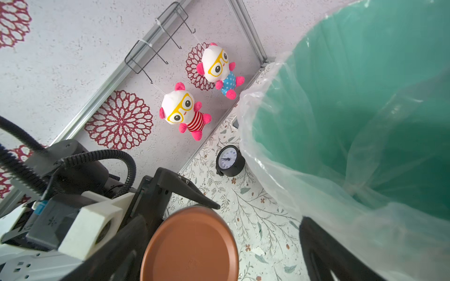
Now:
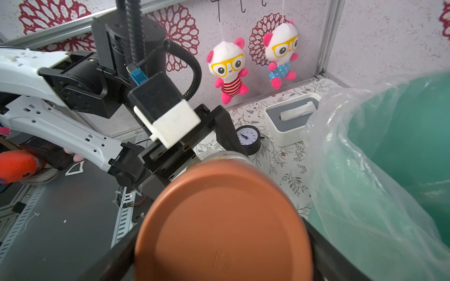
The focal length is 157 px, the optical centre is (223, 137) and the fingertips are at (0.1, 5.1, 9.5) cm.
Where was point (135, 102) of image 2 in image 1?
[35, 240]
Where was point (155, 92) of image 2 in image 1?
[50, 220]
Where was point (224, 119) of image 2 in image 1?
[166, 178]
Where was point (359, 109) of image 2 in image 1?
[265, 99]
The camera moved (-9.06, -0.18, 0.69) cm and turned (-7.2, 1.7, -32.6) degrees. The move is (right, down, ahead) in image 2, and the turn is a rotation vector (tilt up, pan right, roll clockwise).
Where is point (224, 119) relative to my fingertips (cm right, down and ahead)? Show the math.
Match in image 1: (166, 178)
Lens distortion: small
Corrected for the turn = (166, 178) rotated by (7.2, -1.7, 32.6) degrees = (154, 121)
Parallax in x = 154 - 224 = -70 px
Pixels from centre = 154 - 223 = -69 px
Depth = (focal length * move right - pixels from centre * move ahead) / parallax = (157 * (-9.06) - (-69) * 0.69) / (-70) = (-1422.42 - (-47.61)) / (-70) = -1374.81 / (-70) = 19.6 cm
Right of the camera ≈ 0.2 cm
Down from the camera ≈ -2.1 cm
From the fingertips = (right, down, depth) - fingertips = (0.2, -2.1, 19.6) - (0.1, 5.1, 9.5) = (0.1, -7.2, 10.1) cm
Would closing now pinch that exact spot? no
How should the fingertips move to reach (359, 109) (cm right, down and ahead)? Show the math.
Match in image 1: (265, 99)
Lens distortion: small
Corrected for the turn = (265, 99) rotated by (7.2, -1.7, 32.6) degrees = (281, 107)
Parallax in x = 281 - 359 = -78 px
Pixels from centre = 281 - 223 = 58 px
Depth = (focal length * move right - pixels from centre * move ahead) / parallax = (157 * (-9.06) - 58 * 0.69) / (-78) = (-1422.42 - 40.02) / (-78) = -1462.44 / (-78) = 18.7 cm
Right of the camera ≈ 16.2 cm
Down from the camera ≈ -3.1 cm
From the fingertips = (right, down, depth) - fingertips = (16.2, -3.1, 18.7) - (0.1, 5.1, 9.5) = (16.1, -8.2, 9.2) cm
Would closing now pinch that exact spot? no
